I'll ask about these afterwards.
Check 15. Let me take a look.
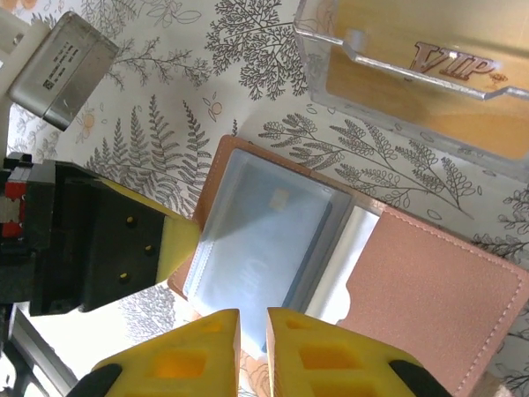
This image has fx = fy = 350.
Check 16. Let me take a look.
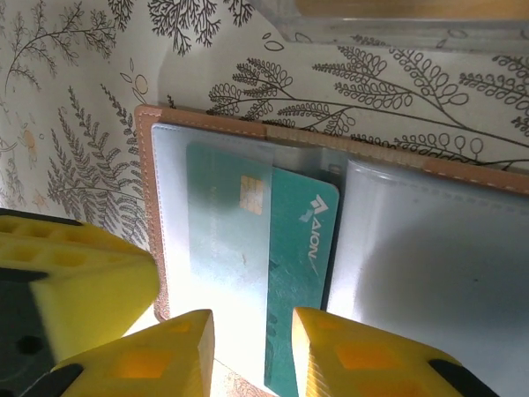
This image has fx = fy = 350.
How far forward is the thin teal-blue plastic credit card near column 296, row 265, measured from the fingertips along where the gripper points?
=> 1.3cm
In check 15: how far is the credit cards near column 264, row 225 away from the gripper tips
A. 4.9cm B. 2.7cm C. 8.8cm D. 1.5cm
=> C
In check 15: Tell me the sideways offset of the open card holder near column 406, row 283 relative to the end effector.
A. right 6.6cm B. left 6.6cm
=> A
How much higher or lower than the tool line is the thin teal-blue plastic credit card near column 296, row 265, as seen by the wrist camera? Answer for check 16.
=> Up 1.0cm
